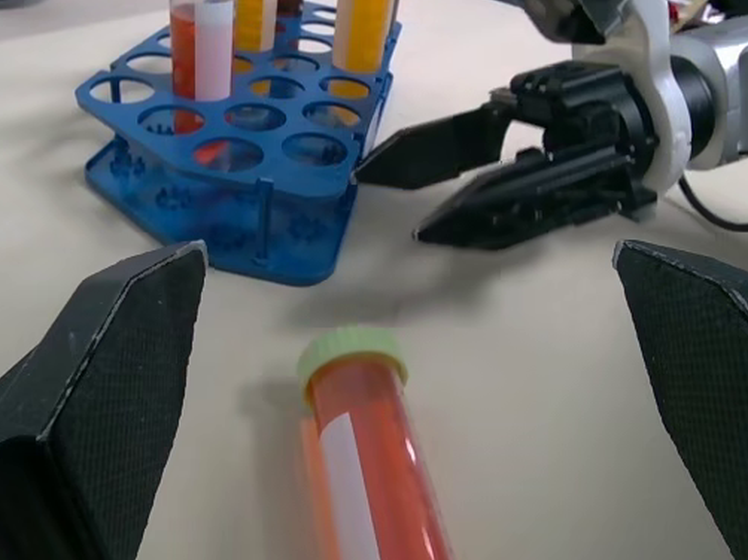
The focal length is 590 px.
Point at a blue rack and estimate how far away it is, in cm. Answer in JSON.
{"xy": [257, 182], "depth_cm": 22.9}
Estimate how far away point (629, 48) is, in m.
0.239
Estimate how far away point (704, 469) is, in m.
0.076
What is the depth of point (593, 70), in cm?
24.2
